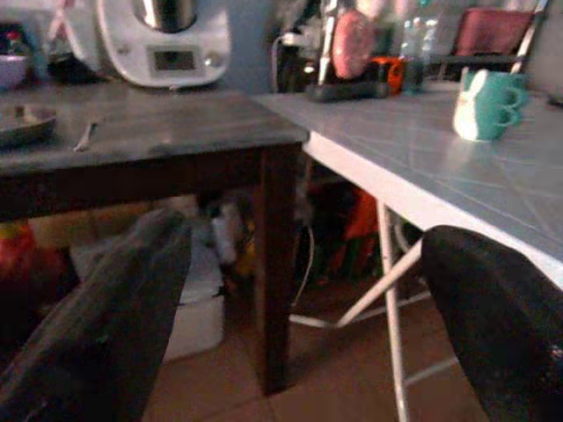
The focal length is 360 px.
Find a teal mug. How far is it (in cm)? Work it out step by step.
Pixel: (491, 98)
Endpoints: (487, 140), (495, 72)
Span in the image = sqrt((495 - 487)**2 + (140 - 72)**2) = 68 px
Real span ~ 9.4 cm
Distance from the camera = focal length * real span / span in the image = 360 * 9.4 / 68 = 49.8 cm
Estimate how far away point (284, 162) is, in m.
0.585
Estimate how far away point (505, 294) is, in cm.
6.7
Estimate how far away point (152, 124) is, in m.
0.580
